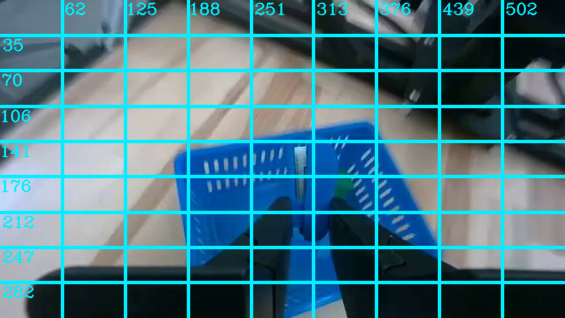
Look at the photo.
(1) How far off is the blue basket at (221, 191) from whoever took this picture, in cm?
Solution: 23.2 centimetres
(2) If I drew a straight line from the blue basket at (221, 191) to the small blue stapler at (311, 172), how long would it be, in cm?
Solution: 14.2 centimetres
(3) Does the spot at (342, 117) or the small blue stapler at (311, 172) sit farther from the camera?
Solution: the spot at (342, 117)
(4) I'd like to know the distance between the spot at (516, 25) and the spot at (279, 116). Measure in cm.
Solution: 20.8 centimetres
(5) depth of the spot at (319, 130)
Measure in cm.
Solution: 21.4 centimetres
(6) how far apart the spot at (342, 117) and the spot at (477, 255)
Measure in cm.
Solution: 17.4 centimetres
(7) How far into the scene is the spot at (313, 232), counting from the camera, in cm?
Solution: 10.5 centimetres
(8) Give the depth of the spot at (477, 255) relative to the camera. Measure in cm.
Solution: 24.7 centimetres
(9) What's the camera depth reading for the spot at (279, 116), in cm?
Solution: 28.9 centimetres
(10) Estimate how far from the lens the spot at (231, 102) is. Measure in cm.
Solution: 28.8 centimetres
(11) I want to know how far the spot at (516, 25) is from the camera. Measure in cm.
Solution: 22.3 centimetres
